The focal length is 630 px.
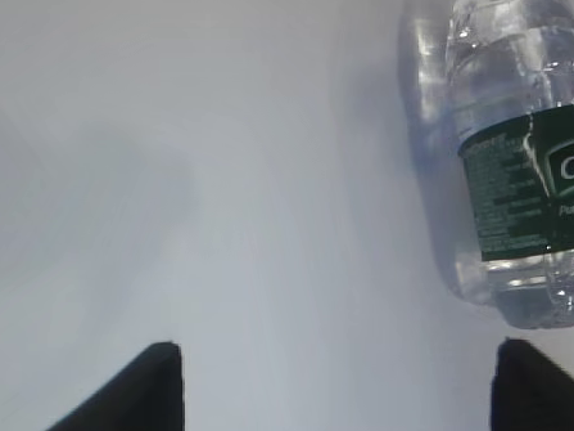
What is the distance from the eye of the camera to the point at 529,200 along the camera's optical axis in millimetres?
236

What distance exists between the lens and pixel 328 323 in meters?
0.293

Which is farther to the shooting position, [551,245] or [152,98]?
[152,98]

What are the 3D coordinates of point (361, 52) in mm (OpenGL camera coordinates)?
(35, 77, -297)

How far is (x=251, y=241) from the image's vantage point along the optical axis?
11.66 inches

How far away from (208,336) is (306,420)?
59mm

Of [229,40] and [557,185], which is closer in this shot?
[557,185]

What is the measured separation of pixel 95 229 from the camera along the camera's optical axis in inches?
11.81

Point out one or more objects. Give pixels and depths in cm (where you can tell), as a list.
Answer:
- small clear plastic water bottle (537,139)
- plain white desk (108,125): 30.1 cm

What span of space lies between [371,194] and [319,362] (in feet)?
0.268

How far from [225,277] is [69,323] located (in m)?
0.074

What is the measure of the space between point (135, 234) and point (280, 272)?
0.070 meters

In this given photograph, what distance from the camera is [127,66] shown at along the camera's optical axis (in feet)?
0.990

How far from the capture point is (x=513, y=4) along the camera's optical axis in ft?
0.815

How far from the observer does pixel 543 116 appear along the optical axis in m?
0.236

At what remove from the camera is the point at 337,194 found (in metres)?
0.295

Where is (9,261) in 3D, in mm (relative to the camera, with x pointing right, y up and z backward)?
(-127, -21, -302)
